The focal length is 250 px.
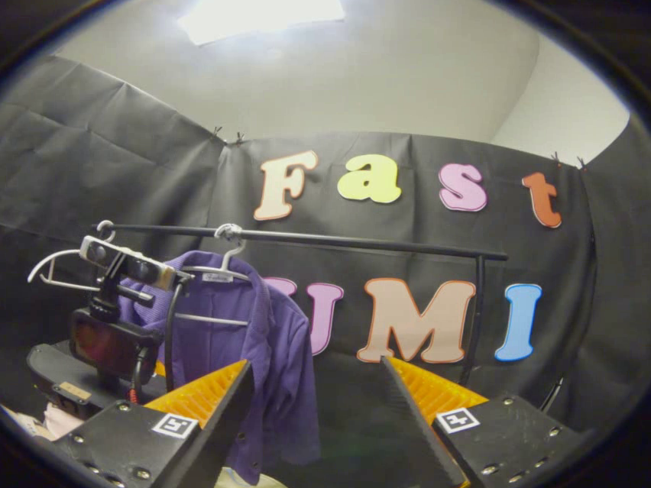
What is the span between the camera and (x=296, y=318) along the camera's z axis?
17.86 inches

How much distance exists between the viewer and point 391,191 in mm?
868

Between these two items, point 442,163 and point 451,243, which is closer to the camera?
point 451,243

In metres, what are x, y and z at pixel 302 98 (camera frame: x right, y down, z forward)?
(-0.114, -0.908, 1.104)

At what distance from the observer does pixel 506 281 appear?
653 mm

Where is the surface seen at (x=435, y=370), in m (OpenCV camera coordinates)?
(0.355, 0.439, 0.611)

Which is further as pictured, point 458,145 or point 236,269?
point 458,145

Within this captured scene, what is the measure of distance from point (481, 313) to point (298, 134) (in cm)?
117.1

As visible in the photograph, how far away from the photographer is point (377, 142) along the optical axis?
0.996m

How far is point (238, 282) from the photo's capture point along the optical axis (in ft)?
1.337

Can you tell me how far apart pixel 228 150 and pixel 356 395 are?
143.1 centimetres

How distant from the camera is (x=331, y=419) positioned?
23.53 inches

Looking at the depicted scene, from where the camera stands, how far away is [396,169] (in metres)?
0.904

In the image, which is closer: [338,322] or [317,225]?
[338,322]

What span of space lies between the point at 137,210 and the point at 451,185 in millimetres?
1150

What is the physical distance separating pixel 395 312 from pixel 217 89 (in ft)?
5.227

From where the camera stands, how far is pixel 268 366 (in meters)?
0.358

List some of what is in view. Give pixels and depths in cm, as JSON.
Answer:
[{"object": "jacket", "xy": [274, 354], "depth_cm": 41.0}]
